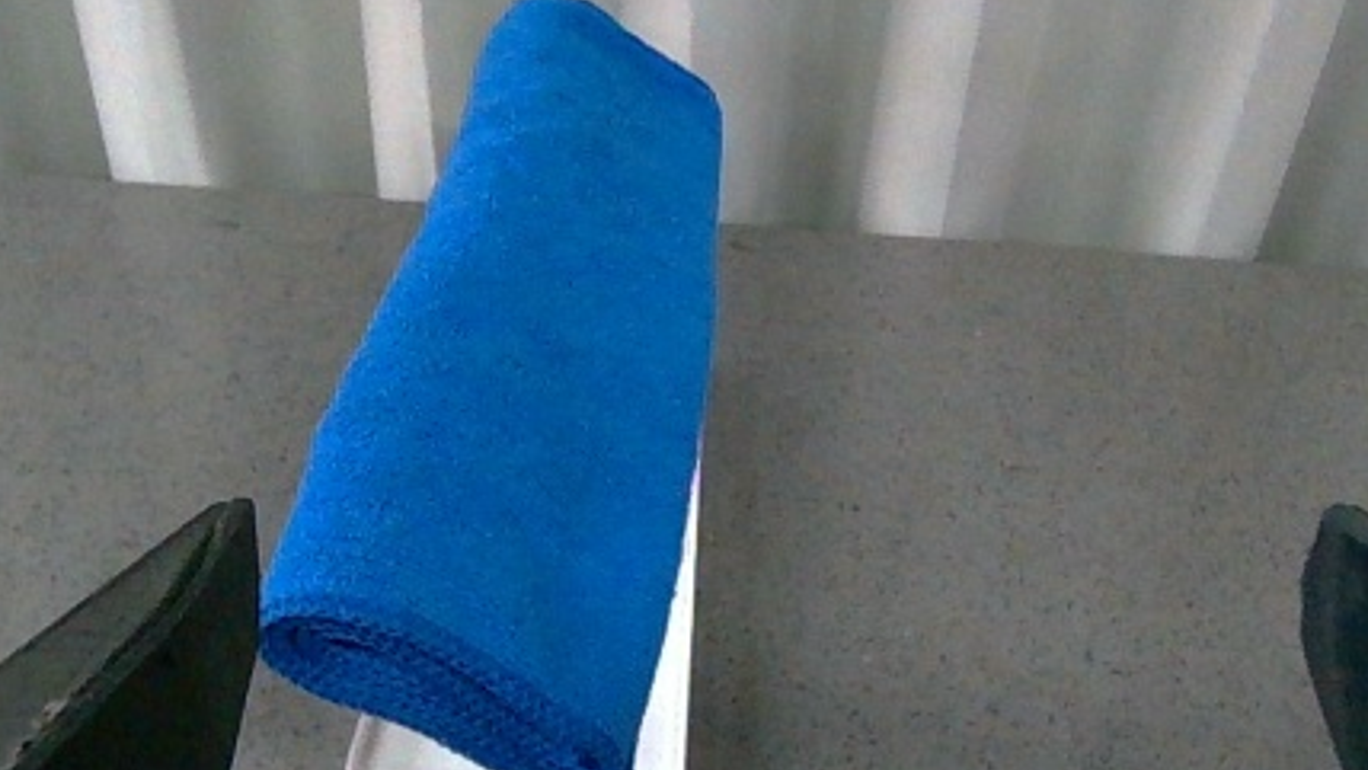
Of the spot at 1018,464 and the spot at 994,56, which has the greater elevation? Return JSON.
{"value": "spot at 994,56"}

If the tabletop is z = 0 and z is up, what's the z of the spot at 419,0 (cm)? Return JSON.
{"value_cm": 12.5}

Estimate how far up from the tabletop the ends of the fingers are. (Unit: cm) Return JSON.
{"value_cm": 27.4}

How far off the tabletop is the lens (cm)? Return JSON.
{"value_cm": 34.5}

